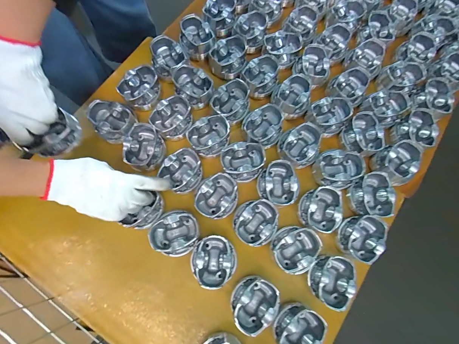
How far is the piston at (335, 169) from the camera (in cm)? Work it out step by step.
Endpoints: (312, 169), (366, 169)
Real size ~ 10.7 cm
Apparent size = 366 - 312 = 54 px
Focal length ~ 250 px
Distance = focal length * real size / apparent size = 250 * 10.7 / 54 = 49.5 cm
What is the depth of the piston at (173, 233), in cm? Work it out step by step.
Endpoints: (147, 234), (199, 234)
Real size ~ 9.0 cm
Apparent size = 199 - 147 = 52 px
Distance = focal length * real size / apparent size = 250 * 9.0 / 52 = 43.3 cm
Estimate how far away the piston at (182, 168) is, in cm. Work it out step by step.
Endpoints: (200, 160), (171, 189)
Real size ~ 7.6 cm
Apparent size = sqrt((200 - 171)**2 + (189 - 160)**2) = 41 px
Distance = focal length * real size / apparent size = 250 * 7.6 / 41 = 46.3 cm
